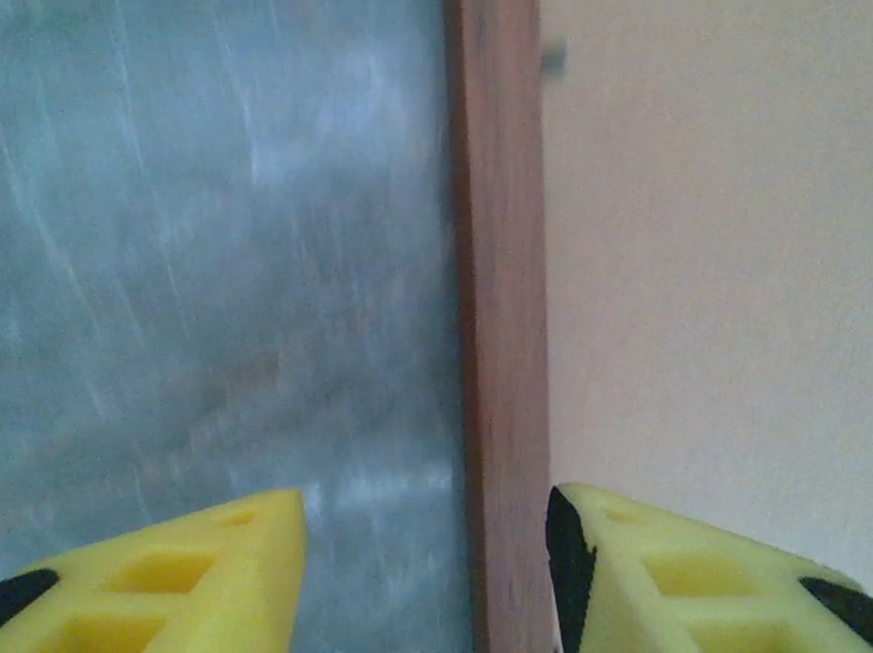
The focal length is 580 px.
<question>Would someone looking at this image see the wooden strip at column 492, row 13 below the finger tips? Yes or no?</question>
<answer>No.</answer>
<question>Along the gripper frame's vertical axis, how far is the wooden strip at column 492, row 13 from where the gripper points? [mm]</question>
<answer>Move 74 mm up.</answer>
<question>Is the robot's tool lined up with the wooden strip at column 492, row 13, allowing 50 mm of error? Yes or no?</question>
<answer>No.</answer>
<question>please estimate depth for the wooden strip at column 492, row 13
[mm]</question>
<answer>I'd say 115 mm.</answer>
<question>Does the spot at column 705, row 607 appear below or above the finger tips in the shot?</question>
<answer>In the shot, the spot at column 705, row 607 is below the finger tips.</answer>
